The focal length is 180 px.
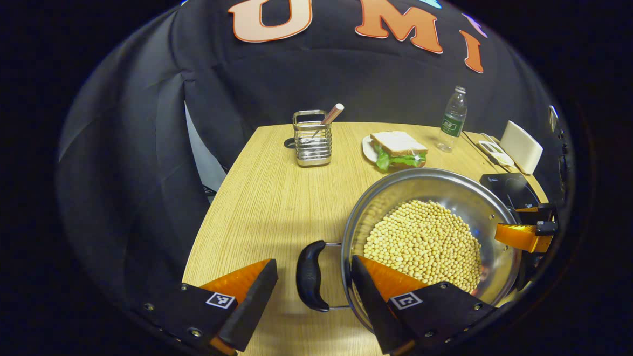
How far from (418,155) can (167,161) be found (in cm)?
67.7

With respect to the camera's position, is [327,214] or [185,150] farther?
[185,150]

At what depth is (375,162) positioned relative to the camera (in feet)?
1.103

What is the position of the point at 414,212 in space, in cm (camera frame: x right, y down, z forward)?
(14.6, 5.7, 22.1)

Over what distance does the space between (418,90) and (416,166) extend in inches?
14.60

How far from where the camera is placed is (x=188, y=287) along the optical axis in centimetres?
5.8

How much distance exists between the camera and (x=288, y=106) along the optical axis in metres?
0.569

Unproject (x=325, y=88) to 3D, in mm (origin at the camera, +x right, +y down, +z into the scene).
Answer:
(34, -343, 512)

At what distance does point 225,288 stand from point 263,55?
2.137ft

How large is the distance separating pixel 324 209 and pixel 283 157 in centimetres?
18.7

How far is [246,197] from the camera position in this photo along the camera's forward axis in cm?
28.4

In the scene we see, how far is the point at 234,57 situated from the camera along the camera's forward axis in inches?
15.61

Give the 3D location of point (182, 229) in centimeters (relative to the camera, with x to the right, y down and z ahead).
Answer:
(-48.4, 21.2, 45.9)

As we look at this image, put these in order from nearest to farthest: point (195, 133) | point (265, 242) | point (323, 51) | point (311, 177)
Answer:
point (265, 242) → point (311, 177) → point (323, 51) → point (195, 133)

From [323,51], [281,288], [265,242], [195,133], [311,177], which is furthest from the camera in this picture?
[195,133]

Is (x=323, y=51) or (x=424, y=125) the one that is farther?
(x=424, y=125)

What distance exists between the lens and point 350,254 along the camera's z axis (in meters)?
0.138

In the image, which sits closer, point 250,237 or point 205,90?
point 250,237

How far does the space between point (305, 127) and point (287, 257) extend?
9.84 inches

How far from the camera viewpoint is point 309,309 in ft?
0.437

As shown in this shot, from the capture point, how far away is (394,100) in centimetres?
49.2

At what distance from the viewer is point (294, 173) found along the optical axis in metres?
0.336

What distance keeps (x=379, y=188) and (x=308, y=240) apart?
118 mm
